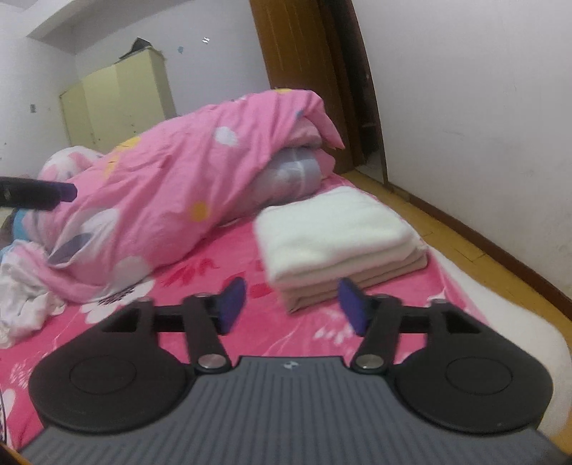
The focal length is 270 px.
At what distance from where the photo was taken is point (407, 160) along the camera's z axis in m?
1.668

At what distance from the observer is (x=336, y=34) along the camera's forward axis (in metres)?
2.181

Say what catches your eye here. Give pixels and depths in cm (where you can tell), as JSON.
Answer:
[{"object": "floor", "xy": [446, 236], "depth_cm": 129.7}, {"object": "sheet", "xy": [200, 286]}, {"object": "door", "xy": [303, 64], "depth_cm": 220.3}]

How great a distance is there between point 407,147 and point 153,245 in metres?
1.616

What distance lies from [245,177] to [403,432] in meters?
0.725

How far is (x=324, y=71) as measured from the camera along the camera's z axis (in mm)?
2337

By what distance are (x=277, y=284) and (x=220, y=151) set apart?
478mm

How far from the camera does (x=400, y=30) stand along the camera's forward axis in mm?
1163

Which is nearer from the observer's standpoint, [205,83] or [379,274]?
[379,274]

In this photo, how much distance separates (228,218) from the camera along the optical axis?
0.768 metres

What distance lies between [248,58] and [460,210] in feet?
7.509

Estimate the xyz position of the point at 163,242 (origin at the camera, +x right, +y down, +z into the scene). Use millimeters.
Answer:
(-308, 49, 598)

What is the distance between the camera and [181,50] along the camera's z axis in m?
2.130

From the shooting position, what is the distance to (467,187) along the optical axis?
1.136 m

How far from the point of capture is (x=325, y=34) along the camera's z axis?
2230 mm

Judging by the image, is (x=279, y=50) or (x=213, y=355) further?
(x=279, y=50)

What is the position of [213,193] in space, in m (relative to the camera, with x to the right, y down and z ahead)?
(-0.204, -0.077, 0.689)

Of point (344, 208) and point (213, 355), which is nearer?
point (213, 355)
